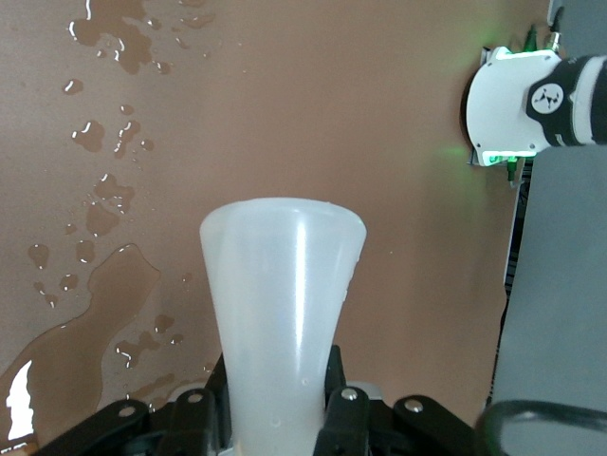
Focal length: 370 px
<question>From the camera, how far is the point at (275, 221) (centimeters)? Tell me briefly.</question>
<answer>The point at (275, 221) has a depth from the camera of 12.2 cm.</answer>
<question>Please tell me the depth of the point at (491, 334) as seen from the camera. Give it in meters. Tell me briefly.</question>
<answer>The point at (491, 334) has a depth from the camera of 0.802 m.</answer>
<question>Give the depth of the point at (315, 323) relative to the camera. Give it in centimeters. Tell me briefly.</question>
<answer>The point at (315, 323) lies at roughly 12.3 cm from the camera.</answer>
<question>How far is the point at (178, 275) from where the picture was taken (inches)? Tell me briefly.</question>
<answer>The distance between the lens and the point at (178, 275) is 14.1 in.</answer>
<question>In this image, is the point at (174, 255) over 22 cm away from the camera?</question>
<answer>yep</answer>
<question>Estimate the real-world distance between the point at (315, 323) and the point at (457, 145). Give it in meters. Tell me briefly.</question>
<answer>A string stretched from the point at (315, 323) to the point at (457, 145) would measure 0.552 m.</answer>
